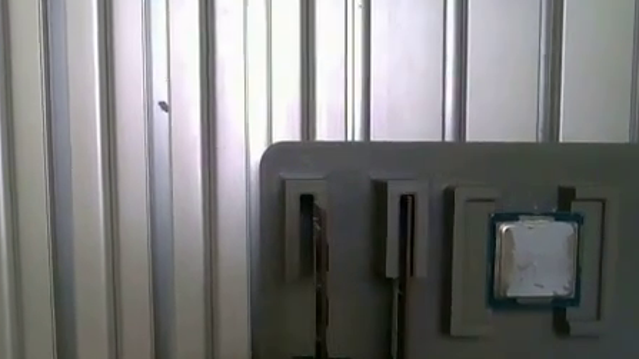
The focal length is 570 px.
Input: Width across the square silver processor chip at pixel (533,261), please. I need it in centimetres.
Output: ~3.2 centimetres.
